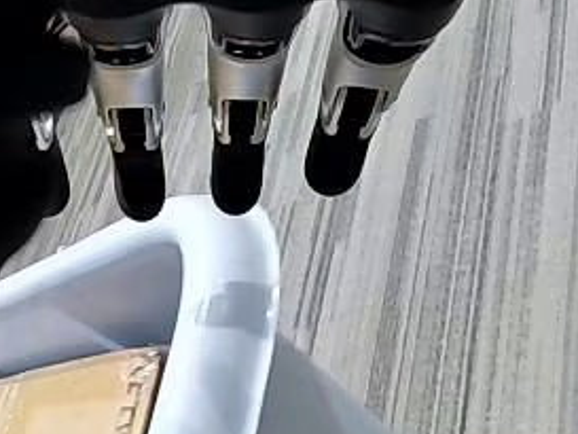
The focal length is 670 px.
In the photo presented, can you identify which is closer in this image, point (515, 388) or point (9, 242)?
point (9, 242)

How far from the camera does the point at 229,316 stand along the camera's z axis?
0.166 meters

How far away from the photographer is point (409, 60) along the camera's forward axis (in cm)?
13.8

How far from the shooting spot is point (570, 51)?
87.7 cm

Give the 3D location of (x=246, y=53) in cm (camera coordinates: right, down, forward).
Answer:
(-0.9, -3.3, 14.3)

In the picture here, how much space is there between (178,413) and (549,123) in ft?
2.525

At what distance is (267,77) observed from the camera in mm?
152

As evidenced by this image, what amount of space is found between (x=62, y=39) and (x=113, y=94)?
0.287 feet

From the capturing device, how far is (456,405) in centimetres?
70.2

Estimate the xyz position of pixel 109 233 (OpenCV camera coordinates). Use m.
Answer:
(-0.064, 0.006, 0.234)

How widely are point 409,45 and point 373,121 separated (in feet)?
0.102

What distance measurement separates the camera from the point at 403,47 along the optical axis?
0.430 feet

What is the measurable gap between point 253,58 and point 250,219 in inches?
2.21

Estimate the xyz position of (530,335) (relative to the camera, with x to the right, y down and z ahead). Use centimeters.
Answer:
(23.9, 12.1, 69.8)

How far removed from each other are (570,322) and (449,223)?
205 mm

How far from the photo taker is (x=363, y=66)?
0.139 meters

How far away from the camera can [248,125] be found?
0.531ft

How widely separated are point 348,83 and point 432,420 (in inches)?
24.71

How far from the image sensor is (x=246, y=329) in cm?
16.5
